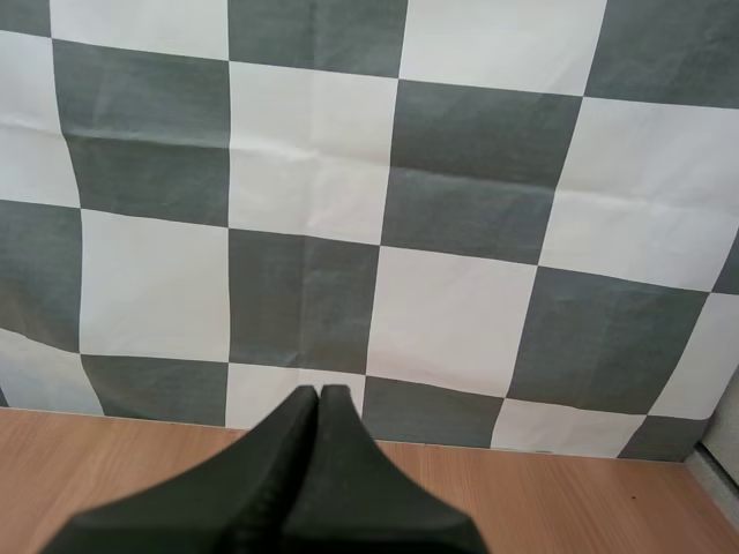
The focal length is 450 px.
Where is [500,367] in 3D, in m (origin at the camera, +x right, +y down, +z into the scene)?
(0.138, 0.092, 0.480)

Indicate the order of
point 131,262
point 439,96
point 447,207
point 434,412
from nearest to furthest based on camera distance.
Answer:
point 439,96 → point 447,207 → point 131,262 → point 434,412

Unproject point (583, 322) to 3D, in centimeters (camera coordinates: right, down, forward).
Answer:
(21.2, 4.1, 44.8)

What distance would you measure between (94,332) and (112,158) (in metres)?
0.194

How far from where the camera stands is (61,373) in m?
0.507

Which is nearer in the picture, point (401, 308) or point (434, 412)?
point (401, 308)

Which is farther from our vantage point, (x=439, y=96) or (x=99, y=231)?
(x=99, y=231)

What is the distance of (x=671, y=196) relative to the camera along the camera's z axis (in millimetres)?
396

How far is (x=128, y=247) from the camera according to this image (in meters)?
0.458

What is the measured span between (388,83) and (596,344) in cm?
32.7

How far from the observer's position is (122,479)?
1.396 ft

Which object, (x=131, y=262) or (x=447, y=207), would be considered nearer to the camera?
(x=447, y=207)

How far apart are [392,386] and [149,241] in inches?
11.87

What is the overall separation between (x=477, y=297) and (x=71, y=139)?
1.379ft

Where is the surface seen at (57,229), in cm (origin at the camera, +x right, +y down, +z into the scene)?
(-32.1, -5.4, 45.1)

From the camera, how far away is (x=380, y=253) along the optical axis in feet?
1.474

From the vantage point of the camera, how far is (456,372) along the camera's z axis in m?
0.490

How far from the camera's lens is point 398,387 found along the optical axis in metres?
0.508

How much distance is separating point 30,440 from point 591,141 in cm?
61.9

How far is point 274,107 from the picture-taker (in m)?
0.402

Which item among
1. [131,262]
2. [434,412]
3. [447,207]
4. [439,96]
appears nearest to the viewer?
[439,96]

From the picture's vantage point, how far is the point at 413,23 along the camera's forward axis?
1.212 feet

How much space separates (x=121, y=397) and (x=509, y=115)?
1.658 feet
